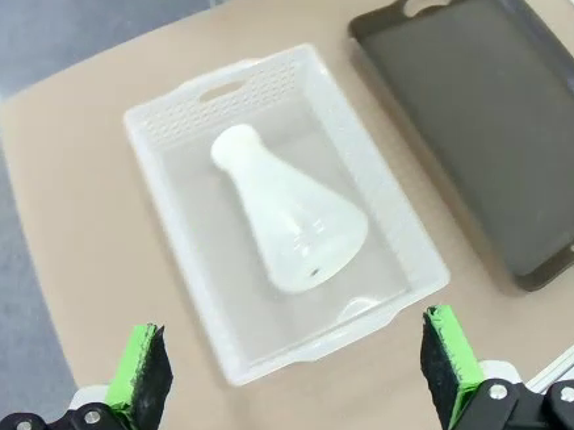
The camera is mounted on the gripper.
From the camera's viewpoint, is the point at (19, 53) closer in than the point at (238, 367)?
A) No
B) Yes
A
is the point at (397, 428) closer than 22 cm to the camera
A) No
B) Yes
A
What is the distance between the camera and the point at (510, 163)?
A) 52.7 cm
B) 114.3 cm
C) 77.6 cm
A
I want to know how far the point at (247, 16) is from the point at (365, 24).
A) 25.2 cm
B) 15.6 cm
B
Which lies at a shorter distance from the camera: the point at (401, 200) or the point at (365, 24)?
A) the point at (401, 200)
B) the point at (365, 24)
A
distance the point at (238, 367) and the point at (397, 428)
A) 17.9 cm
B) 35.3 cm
A
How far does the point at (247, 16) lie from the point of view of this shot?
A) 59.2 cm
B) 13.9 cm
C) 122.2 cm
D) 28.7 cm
A
